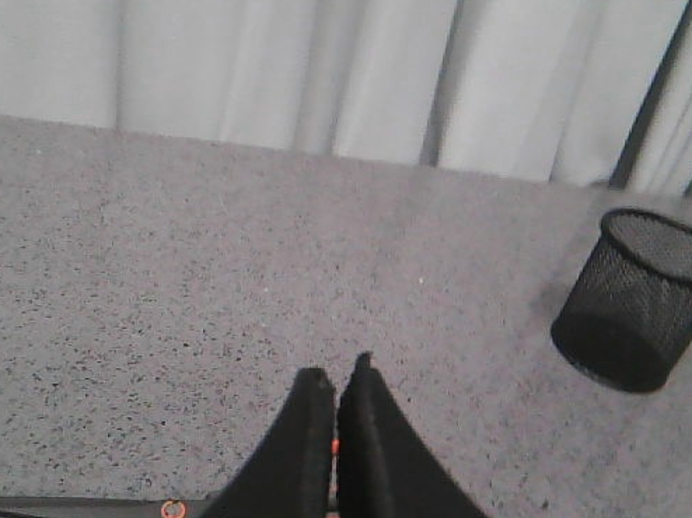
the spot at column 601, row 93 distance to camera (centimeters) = 72
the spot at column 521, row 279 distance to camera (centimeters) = 55
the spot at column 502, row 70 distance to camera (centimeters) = 64
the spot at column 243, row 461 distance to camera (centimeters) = 35
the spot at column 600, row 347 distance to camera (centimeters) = 46
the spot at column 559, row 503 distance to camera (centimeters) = 38
